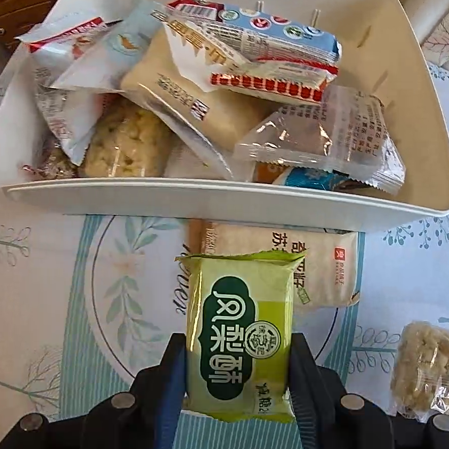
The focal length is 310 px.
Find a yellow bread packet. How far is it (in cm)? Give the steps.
Pixel: (241, 296)
Opposite edges: (186, 334), (290, 336)
Apparent span = √((290 − 186)² + (336 − 334)²) = 104 px
Real span ≈ 3.5 cm
Distance = focal length × real span ÷ apparent span = 310 × 3.5 ÷ 104 = 10.4 cm
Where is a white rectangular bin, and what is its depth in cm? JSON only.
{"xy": [382, 60], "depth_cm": 21.3}
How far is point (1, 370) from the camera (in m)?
0.210
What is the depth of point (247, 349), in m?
0.103
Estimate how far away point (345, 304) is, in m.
0.223
